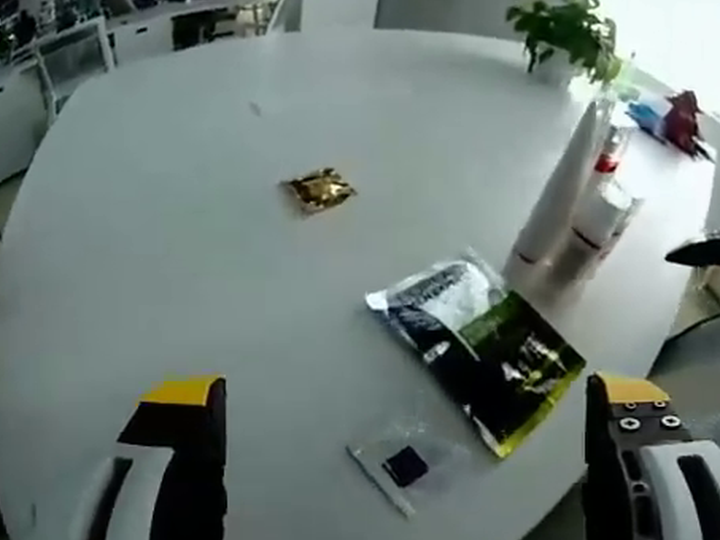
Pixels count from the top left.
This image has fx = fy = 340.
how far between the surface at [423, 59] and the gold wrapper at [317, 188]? 65.3 cm.
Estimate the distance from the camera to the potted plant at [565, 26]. 62.2 cm.
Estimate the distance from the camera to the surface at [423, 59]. 75.7 cm.
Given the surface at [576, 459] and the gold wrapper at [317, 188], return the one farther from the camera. The gold wrapper at [317, 188].
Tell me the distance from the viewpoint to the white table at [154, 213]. 31.5 cm.
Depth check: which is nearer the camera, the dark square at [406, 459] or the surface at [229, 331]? The dark square at [406, 459].
